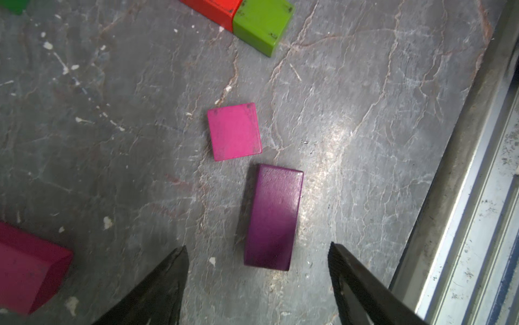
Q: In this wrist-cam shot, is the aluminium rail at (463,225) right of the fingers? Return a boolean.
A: true
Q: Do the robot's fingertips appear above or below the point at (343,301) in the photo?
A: above
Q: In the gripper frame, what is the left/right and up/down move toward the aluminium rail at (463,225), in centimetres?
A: 15.9cm right and 2.1cm down
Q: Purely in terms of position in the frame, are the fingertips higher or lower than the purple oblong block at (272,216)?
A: lower
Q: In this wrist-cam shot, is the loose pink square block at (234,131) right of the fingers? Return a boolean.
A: false
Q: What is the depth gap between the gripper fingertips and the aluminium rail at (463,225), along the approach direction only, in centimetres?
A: 4.0cm
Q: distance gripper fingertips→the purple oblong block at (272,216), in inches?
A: 1.0in
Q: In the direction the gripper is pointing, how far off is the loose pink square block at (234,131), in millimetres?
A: 44mm
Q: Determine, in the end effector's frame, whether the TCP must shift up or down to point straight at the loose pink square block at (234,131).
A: up
